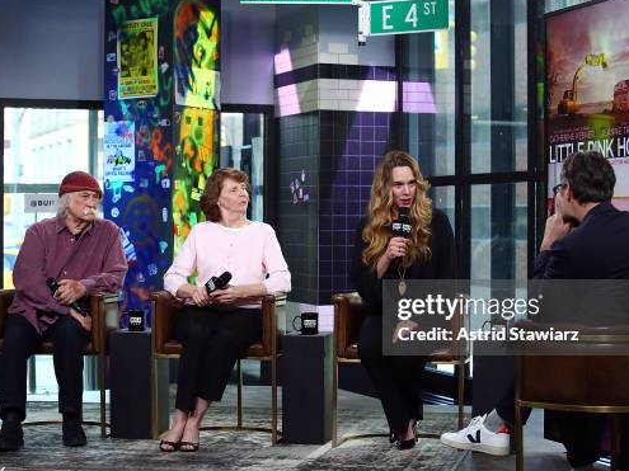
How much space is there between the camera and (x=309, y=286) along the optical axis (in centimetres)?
835

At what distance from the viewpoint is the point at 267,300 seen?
5786 mm

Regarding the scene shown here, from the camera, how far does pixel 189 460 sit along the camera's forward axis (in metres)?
5.49

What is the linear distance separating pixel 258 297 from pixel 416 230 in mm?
825

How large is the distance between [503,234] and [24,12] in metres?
3.61

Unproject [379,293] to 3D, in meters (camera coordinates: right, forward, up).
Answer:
(0.30, 5.69, -0.27)

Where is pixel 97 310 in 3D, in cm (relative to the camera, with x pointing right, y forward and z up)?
(-106, 601, -37)

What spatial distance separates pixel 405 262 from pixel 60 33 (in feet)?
12.5

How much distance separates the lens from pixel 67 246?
609 cm

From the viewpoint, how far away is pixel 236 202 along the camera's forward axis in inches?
238

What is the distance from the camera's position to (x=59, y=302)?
5.94 meters

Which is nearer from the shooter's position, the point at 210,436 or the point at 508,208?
the point at 210,436

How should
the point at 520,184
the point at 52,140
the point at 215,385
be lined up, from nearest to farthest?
1. the point at 215,385
2. the point at 520,184
3. the point at 52,140

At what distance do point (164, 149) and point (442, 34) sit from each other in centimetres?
197

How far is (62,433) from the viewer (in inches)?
236

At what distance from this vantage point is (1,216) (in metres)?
8.48

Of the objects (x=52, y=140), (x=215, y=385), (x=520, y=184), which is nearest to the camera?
(x=215, y=385)

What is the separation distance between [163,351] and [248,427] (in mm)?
730

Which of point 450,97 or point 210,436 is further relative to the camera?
point 450,97

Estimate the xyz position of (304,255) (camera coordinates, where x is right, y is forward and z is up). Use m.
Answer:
(-0.07, 8.42, -0.14)

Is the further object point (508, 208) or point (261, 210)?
point (261, 210)

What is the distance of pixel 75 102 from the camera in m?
8.49

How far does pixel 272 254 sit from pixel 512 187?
1.97 m
